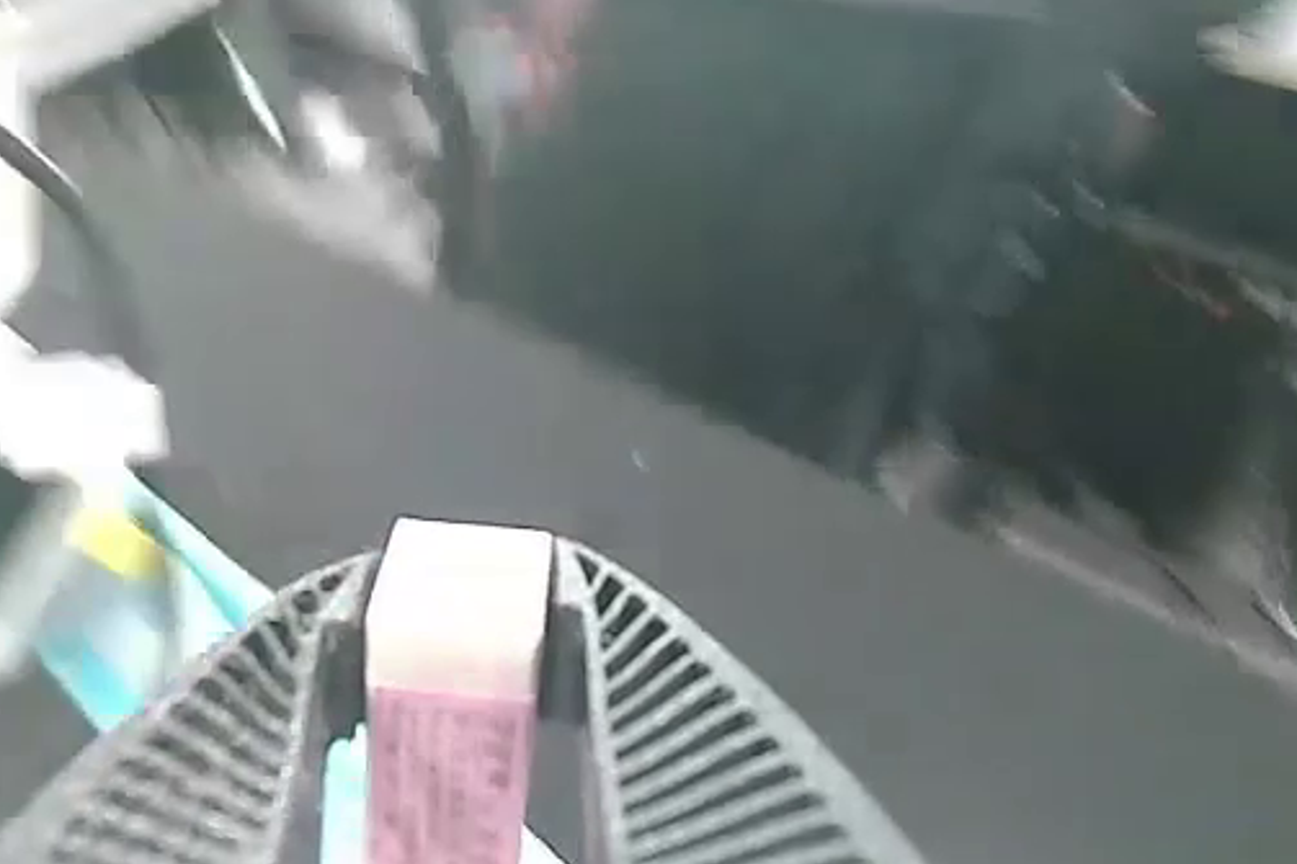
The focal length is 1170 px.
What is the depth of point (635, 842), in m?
0.089
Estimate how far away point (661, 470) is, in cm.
54.1
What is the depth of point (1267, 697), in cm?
45.4
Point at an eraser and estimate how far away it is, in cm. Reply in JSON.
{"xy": [452, 749], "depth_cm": 12.5}
